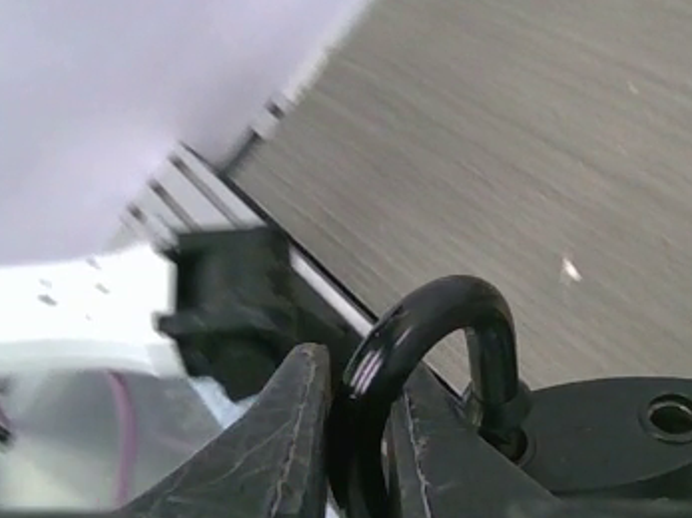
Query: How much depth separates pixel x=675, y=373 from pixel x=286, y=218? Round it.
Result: 24 cm
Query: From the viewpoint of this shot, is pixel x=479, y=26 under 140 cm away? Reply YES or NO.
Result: YES
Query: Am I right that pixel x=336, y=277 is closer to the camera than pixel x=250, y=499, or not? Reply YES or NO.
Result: NO
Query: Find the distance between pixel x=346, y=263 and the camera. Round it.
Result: 62 cm
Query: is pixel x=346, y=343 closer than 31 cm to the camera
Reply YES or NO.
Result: NO
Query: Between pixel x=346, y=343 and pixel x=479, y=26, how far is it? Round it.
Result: 26 cm
